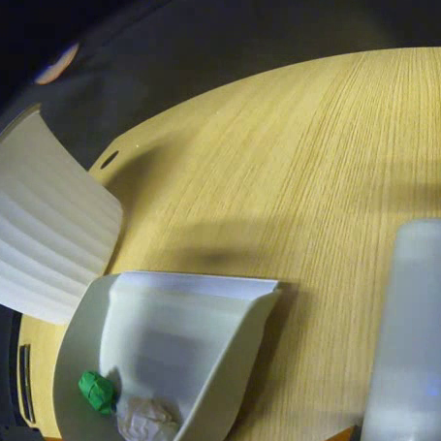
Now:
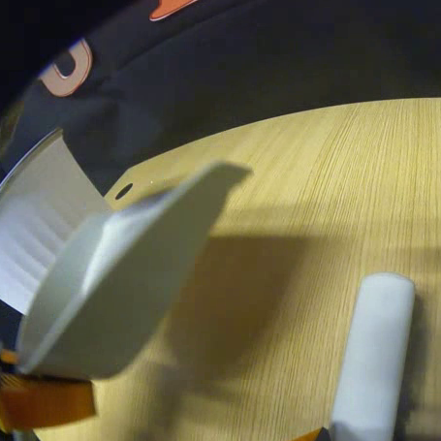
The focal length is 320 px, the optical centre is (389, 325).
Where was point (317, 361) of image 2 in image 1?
[342, 330]
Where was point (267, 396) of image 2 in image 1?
[281, 378]
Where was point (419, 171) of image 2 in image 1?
out of view
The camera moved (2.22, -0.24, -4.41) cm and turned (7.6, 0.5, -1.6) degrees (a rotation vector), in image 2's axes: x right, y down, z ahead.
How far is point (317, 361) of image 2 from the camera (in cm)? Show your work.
In image 1: (342, 330)
Lens distortion: too large to triangulate
Depth by eye ≈ 21.9 cm
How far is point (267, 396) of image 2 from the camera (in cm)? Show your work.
In image 1: (281, 378)
Lens distortion: too large to triangulate
Depth by eye ≈ 21.3 cm
